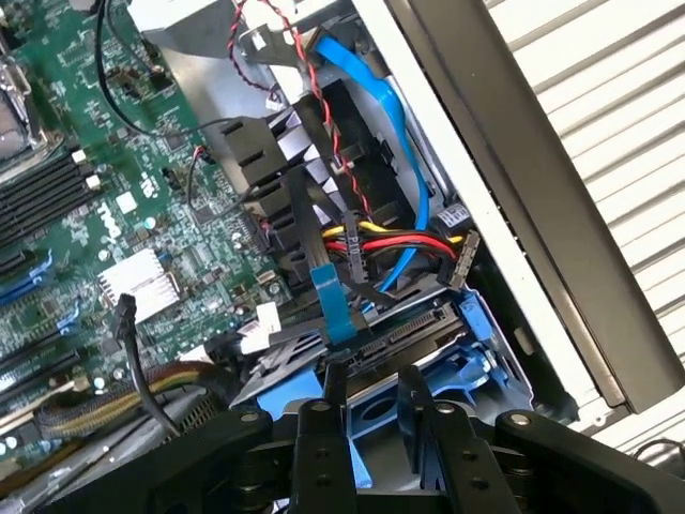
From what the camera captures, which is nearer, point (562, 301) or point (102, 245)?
point (562, 301)

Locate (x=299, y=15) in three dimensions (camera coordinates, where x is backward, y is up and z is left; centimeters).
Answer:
(-16.8, 9.9, 1.7)

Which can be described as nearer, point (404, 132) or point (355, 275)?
point (355, 275)

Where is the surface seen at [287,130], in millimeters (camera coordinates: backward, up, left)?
(-236, 74, 31)

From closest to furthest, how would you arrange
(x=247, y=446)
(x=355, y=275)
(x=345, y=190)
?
(x=247, y=446), (x=355, y=275), (x=345, y=190)

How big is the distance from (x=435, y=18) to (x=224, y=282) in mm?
226

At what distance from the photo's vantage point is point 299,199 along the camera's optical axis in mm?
156

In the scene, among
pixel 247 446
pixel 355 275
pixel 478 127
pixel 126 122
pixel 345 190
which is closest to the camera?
pixel 247 446

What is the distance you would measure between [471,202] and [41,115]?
12.90 inches

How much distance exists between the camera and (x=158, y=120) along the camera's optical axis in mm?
313

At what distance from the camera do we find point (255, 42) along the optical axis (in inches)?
6.83

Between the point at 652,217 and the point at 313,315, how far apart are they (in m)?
0.279

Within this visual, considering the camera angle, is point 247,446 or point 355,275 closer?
point 247,446

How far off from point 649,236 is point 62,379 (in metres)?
0.458

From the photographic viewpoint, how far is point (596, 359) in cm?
16.1

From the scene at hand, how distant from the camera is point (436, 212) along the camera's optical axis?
203 millimetres

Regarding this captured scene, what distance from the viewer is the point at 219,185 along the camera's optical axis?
0.314 m

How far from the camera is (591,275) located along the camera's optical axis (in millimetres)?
160

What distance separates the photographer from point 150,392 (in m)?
0.228

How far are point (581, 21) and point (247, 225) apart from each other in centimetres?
29.8

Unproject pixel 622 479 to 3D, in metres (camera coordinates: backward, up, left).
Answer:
(-0.079, -0.041, -0.053)

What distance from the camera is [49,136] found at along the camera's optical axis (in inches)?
12.31

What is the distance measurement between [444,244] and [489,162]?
39 millimetres
